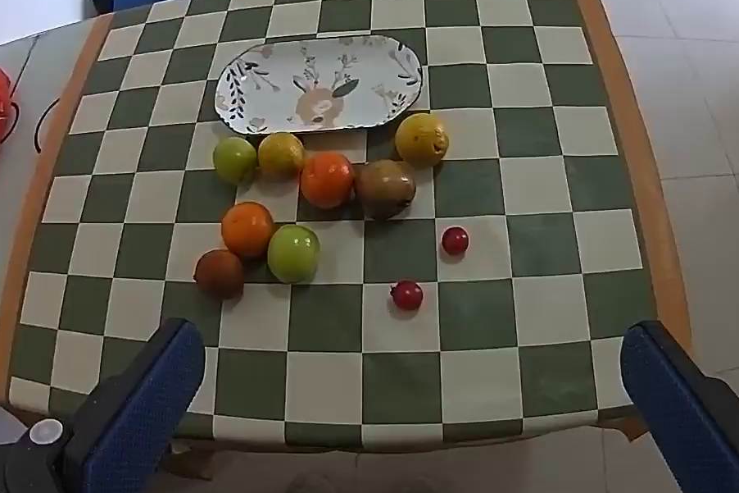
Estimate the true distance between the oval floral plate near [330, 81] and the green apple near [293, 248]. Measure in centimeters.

24.9cm.

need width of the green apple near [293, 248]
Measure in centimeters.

5.4cm.

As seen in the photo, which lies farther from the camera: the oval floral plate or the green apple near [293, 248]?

The oval floral plate.

